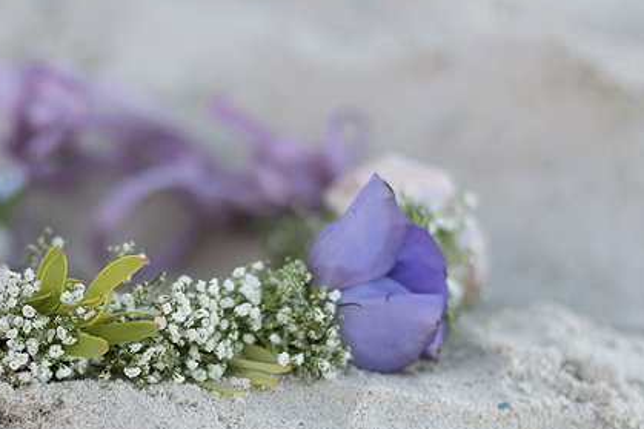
How far does the purple ribbon at pixel (x=159, y=152) lie from the point of view of this shot, in millimeters? Just the number.
781
Is the floral wreath at pixel (x=109, y=315) more than 720 millimetres from where the picture was taken? Write 1 for yes and 0 for no.
0
What is the direct line distance between the floral wreath at pixel (x=109, y=315) and the surface at (x=2, y=13), in millimeters? Just the number.
381
If I drew a straight line from the purple flower at pixel (x=383, y=282) to the purple ribbon at pixel (x=159, y=152), how long would it be, in millimeters? Just the number.
240
